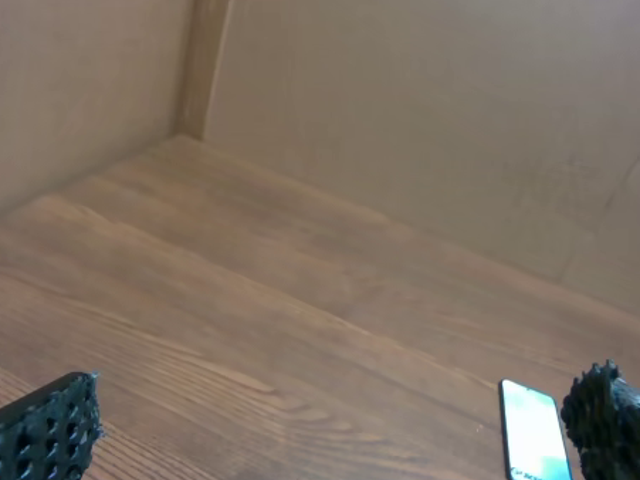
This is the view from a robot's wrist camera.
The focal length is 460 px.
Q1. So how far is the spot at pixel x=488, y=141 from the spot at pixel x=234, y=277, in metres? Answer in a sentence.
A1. From the spot at pixel x=488, y=141 to the spot at pixel x=234, y=277 it is 0.537 m.

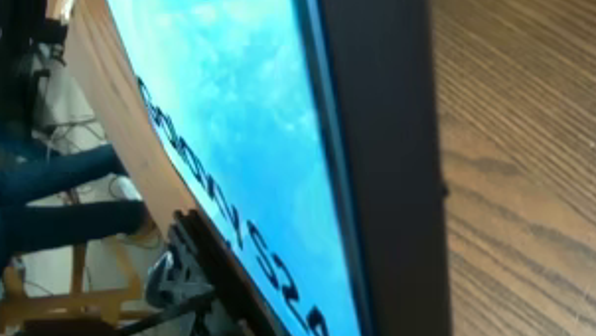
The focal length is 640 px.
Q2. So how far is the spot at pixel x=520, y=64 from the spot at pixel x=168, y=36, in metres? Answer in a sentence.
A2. From the spot at pixel x=520, y=64 to the spot at pixel x=168, y=36 it is 0.244 m.

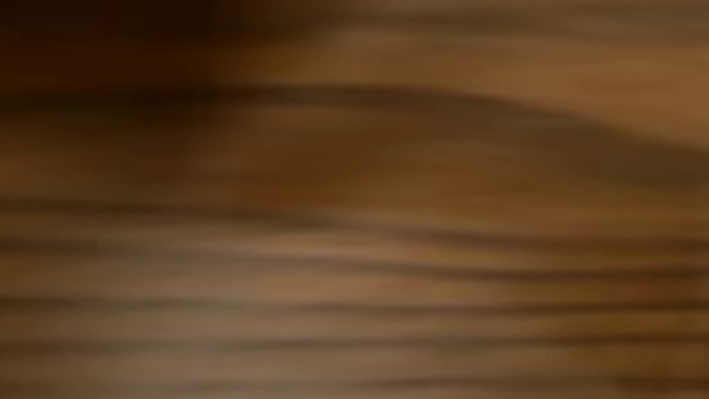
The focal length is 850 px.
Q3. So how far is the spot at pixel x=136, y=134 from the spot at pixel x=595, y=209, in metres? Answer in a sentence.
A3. From the spot at pixel x=136, y=134 to the spot at pixel x=595, y=209 it is 0.052 m.

